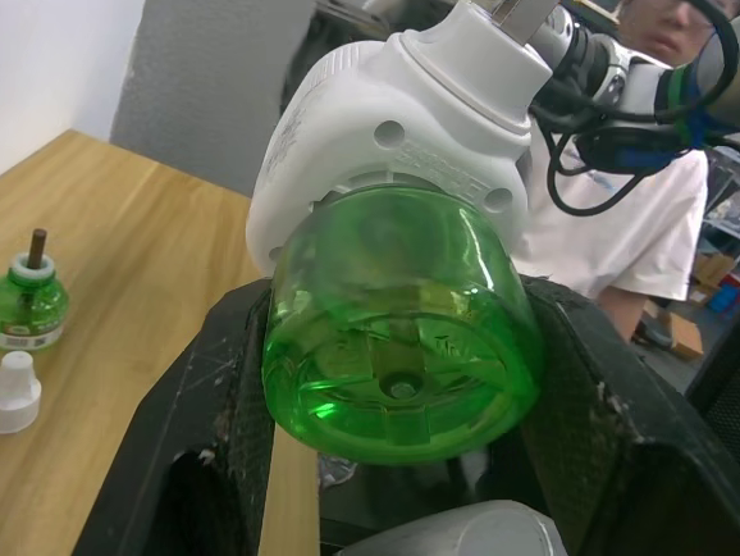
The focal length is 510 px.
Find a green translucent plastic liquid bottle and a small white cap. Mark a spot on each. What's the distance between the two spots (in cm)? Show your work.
Green translucent plastic liquid bottle: at (400, 327), depth ~ 7.0 cm
Small white cap: at (7, 392), depth ~ 24.4 cm
Difference across the image ~ 18.2 cm
Depth difference = 24.4 - 7.0 = 17.4 cm
Straight-line distance = sqrt(difference across the image**2 + depth difference**2) = sqrt(18.2**2 + 17.4**2) = 25.2 cm
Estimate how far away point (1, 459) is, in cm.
23.5
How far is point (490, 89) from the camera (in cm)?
10.1
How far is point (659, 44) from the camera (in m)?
0.740
